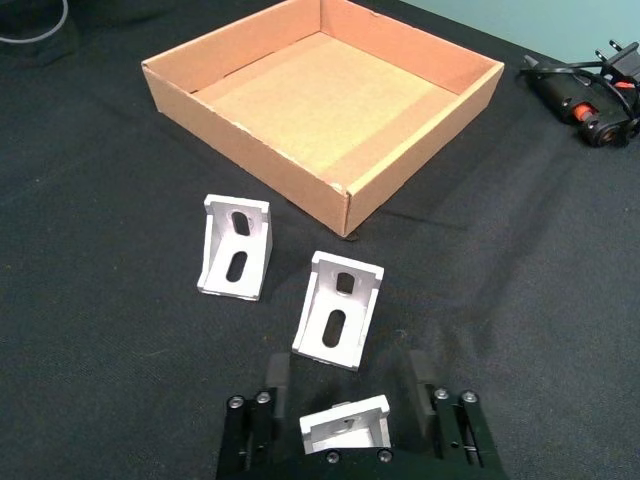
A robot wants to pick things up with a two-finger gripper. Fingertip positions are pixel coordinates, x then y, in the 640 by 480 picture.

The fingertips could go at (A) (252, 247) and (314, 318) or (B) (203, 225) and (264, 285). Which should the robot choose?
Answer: B

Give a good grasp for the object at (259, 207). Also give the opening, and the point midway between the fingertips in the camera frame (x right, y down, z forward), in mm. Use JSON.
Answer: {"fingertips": [[190, 246], [286, 259]], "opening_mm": 57, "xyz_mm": [-47, 7, 230]}

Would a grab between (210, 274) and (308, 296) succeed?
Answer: No

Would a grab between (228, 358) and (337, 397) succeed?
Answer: No

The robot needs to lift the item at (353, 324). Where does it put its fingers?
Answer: [[282, 306], [388, 336]]

